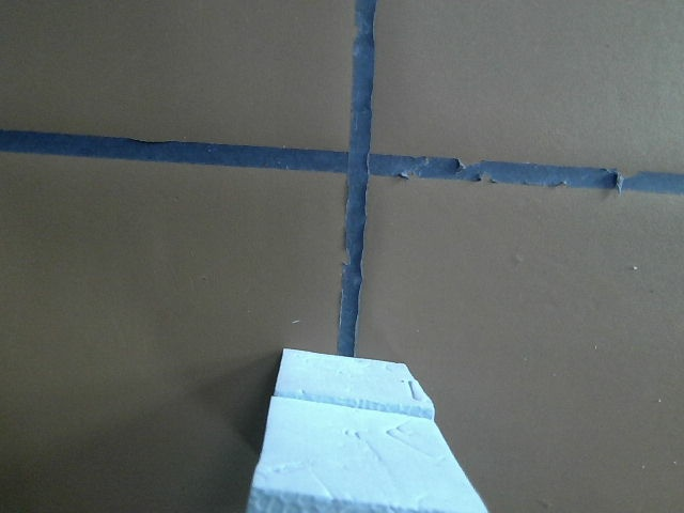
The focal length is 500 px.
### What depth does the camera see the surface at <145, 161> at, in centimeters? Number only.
22.7

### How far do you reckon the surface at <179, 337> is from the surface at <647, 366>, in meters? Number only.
0.232

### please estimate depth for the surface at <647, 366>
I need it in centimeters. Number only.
25.0

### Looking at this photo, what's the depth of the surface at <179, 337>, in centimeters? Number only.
23.4

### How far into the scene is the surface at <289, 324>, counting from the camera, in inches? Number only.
9.3

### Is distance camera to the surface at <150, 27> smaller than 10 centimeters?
No

